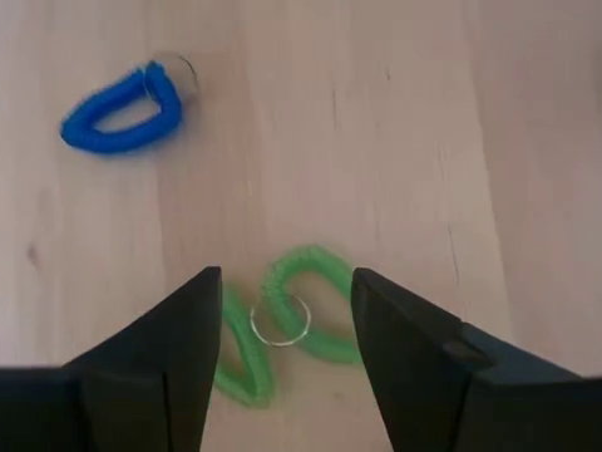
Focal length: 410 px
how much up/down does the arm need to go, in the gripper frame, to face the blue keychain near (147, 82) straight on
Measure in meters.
Move 0.052m up.

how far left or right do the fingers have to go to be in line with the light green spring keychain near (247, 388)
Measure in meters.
Roughly 0.012m to the left for the light green spring keychain near (247, 388).

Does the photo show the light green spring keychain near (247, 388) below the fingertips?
Yes.

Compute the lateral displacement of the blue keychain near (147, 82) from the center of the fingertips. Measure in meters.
Close to 0.057m to the left.

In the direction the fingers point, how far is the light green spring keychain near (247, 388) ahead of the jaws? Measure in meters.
0.041m or so.

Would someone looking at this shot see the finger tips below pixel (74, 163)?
Yes.

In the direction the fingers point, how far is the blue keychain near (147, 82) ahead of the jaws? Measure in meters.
Still 0.097m.

